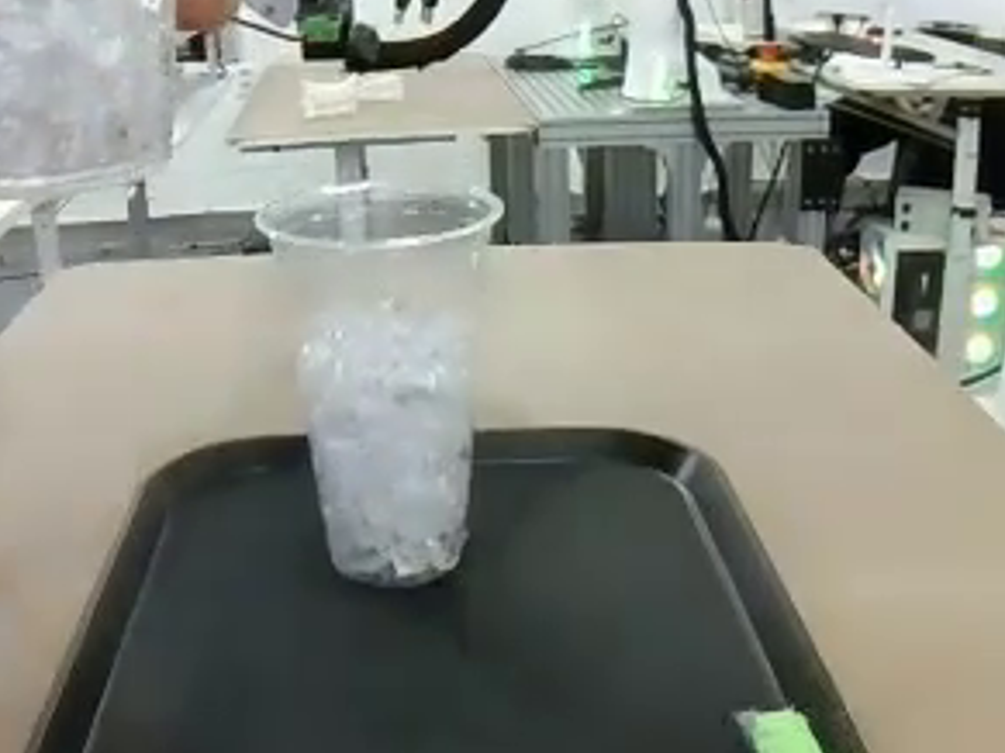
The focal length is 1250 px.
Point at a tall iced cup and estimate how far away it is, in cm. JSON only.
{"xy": [385, 257], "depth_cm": 42.4}
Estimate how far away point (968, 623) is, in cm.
44.5
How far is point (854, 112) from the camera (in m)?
2.243
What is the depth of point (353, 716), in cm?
42.1
